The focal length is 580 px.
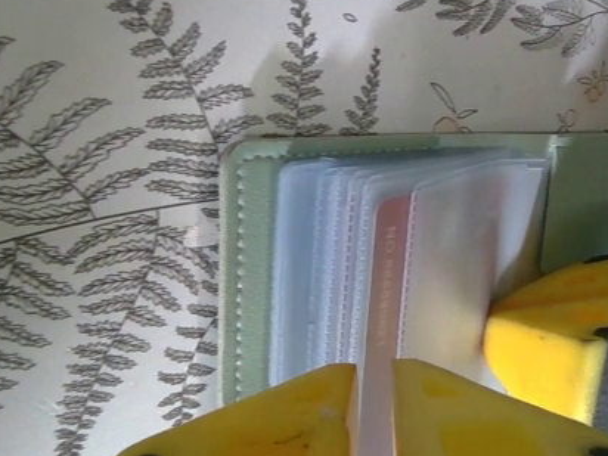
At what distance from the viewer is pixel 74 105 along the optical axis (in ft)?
0.342

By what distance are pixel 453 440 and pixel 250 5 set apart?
87mm

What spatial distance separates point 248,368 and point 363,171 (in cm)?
5.0

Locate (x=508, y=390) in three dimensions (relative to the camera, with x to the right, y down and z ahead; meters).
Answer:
(0.055, 0.044, 0.153)

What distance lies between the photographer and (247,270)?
0.124m

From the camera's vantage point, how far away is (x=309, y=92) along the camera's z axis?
4.92 inches

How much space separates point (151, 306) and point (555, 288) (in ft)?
0.358

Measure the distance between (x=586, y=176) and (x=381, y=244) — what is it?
88 mm

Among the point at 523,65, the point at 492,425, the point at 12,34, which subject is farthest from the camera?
the point at 523,65

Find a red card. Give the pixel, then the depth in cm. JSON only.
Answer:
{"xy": [390, 267], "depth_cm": 12.8}

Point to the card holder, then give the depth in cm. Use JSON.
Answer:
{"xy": [604, 194], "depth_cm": 17.9}

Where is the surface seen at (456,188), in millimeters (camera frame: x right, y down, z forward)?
(37, -10, 137)

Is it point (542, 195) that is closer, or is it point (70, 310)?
point (70, 310)

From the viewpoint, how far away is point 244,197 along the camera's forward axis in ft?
0.394

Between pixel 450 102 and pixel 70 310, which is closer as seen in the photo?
pixel 70 310

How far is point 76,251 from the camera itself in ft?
0.367

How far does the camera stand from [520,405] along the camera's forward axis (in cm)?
7.4

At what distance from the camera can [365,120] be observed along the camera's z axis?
0.134m

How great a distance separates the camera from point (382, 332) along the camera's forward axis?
132 mm
